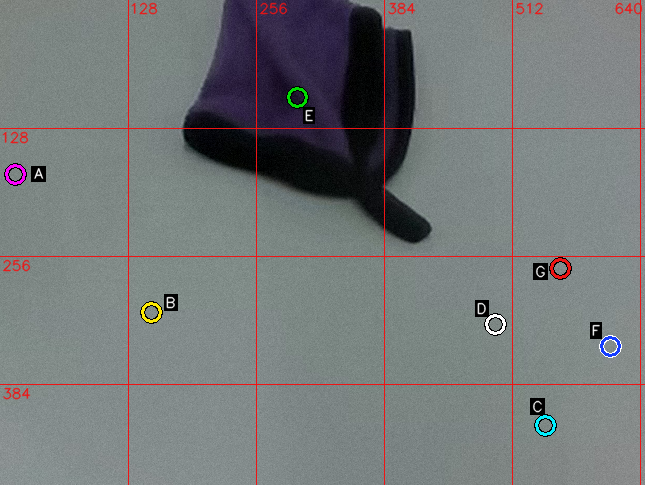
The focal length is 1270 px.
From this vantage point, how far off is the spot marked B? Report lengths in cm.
54.9 centimeters

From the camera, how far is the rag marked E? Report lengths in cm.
59.7 centimeters

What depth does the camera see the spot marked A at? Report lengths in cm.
58.3 centimeters

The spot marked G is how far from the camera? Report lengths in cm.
58.2 centimeters

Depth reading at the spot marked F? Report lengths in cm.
56.2 centimeters

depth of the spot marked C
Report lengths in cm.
53.7 centimeters

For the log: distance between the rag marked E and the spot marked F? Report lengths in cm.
17.9 centimeters

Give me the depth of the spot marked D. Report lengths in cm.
56.2 centimeters

